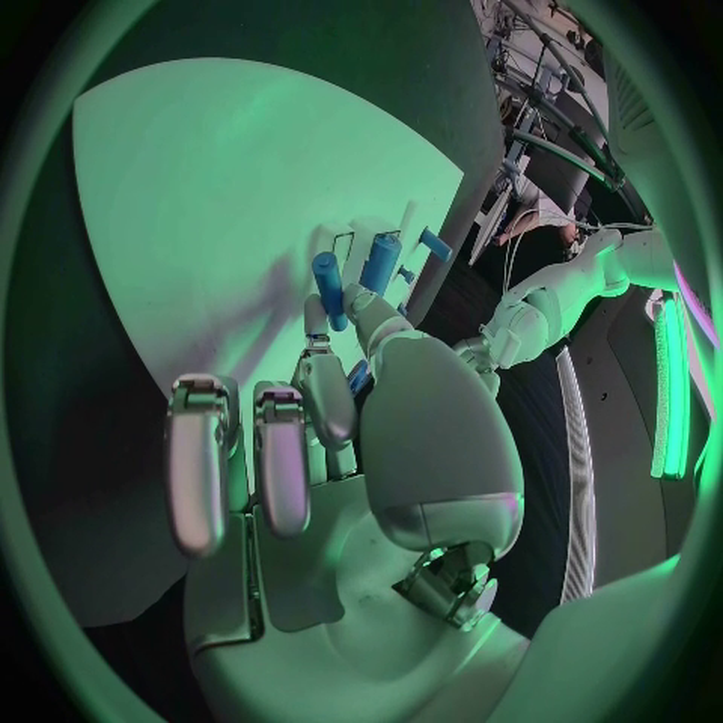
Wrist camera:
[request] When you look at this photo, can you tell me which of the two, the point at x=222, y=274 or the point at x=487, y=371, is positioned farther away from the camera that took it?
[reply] The point at x=487, y=371
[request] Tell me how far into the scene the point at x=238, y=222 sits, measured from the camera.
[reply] Around 7 cm
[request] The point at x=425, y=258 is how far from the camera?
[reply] Around 31 cm
